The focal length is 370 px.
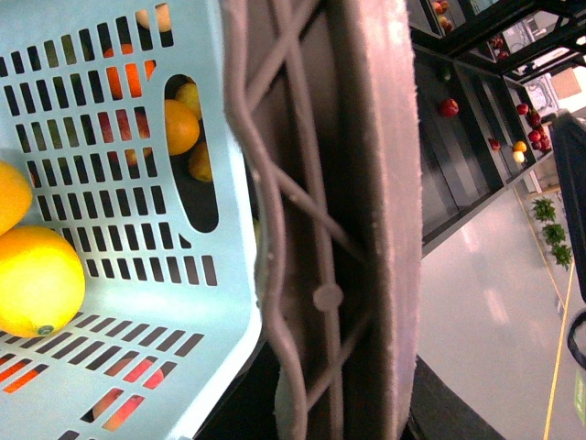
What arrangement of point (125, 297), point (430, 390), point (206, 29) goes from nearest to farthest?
point (430, 390), point (206, 29), point (125, 297)

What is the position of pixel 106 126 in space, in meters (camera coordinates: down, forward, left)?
(-0.067, 0.247, 0.127)

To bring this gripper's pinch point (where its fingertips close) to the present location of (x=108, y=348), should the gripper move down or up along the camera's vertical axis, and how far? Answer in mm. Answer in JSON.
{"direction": "down", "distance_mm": 64}

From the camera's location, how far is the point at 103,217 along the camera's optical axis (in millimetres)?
270

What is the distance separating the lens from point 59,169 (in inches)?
10.66

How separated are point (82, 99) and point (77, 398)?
19.1cm

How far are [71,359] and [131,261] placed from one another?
0.246ft

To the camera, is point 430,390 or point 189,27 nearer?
point 430,390

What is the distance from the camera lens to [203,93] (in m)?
0.211

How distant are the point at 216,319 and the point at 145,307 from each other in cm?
6.4

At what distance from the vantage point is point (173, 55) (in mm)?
214

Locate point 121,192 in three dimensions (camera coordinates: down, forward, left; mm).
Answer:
(-22, 260, 123)

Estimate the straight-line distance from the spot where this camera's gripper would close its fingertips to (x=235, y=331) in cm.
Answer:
15.7

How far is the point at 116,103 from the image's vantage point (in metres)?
0.238

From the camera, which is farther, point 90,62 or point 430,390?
point 90,62

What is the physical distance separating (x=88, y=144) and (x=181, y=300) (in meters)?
0.129

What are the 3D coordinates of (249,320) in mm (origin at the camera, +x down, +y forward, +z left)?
(64, 244, 29)

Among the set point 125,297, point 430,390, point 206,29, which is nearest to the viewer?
point 430,390

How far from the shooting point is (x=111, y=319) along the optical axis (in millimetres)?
277

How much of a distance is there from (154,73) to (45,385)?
20.1 cm

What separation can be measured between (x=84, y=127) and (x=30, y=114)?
0.157 feet

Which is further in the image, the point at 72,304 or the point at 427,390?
the point at 72,304

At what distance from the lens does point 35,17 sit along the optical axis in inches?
9.46

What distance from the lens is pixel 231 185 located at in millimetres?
224

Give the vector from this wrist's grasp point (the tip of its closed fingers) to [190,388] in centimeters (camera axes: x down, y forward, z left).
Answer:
(7.1, 10.2, 6.6)

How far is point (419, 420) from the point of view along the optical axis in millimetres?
64

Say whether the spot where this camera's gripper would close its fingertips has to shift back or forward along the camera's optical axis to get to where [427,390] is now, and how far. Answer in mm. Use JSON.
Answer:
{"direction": "back", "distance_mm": 31}
